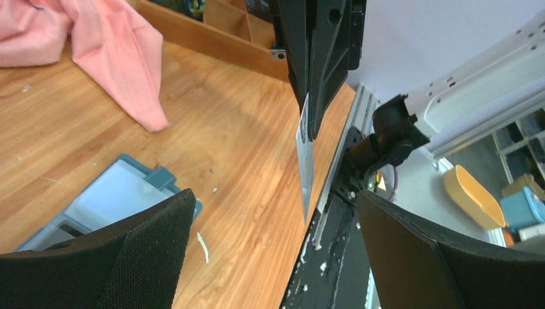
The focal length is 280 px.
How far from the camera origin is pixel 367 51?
2.299ft

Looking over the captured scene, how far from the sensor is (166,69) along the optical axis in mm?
394

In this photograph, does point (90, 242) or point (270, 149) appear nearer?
point (90, 242)

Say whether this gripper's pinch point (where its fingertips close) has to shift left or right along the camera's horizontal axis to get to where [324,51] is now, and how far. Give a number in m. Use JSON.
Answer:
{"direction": "right", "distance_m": 0.032}

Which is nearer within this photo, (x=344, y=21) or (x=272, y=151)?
(x=344, y=21)

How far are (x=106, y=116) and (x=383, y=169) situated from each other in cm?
50.2

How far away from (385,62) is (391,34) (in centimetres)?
7.0

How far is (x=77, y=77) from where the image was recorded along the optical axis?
314 mm

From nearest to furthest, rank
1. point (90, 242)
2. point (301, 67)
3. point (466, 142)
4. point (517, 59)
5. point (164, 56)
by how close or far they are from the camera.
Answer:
1. point (90, 242)
2. point (301, 67)
3. point (517, 59)
4. point (164, 56)
5. point (466, 142)

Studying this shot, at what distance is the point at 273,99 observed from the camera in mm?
498

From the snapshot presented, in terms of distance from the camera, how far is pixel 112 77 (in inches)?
12.77

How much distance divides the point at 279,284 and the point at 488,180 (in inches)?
163.30

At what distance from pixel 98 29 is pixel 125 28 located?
0.045 m

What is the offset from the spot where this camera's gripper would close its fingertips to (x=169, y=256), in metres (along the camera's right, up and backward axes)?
(-0.044, -0.022, 0.035)

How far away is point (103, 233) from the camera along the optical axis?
8.5cm

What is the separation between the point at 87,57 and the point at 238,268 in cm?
29.9

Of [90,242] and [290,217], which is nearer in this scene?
[90,242]

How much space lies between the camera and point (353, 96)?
2.253ft

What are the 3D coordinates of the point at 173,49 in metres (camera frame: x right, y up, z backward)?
(-0.160, 0.165, -0.422)

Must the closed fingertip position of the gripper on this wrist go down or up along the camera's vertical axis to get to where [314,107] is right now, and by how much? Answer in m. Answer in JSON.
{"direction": "up", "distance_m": 0.053}

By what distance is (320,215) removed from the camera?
42.0 cm

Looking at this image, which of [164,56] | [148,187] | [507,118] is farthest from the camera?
[507,118]

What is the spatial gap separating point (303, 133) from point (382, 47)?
602mm

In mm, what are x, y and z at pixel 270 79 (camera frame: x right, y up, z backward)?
(-14, 147, -524)

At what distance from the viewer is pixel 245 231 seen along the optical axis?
0.337 meters

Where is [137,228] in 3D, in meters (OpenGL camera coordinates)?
(-0.045, -0.023, -0.088)

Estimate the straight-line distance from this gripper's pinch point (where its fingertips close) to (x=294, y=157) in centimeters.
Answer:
30.7
